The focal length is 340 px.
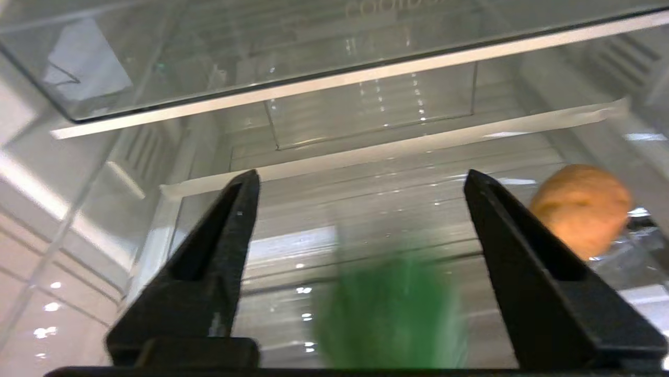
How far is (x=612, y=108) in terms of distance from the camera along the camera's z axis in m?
0.354

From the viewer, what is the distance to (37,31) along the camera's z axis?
23.7cm

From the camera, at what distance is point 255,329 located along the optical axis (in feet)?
1.099

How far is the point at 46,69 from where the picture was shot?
25.2 centimetres

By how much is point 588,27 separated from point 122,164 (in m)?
0.401

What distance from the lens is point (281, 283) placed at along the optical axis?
1.146 feet

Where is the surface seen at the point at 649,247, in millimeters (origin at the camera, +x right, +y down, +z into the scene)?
(260, 51, 273)

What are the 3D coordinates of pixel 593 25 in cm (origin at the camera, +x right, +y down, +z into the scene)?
(17.4, -10.7, 22.4)

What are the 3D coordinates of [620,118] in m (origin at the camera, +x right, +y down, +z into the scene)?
(0.298, -0.070, 0.347)

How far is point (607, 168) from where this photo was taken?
1.044 ft

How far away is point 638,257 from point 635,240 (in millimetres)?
14

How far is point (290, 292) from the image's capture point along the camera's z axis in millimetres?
343

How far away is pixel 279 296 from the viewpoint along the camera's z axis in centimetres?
34.6

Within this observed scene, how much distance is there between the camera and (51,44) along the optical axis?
24.5 cm
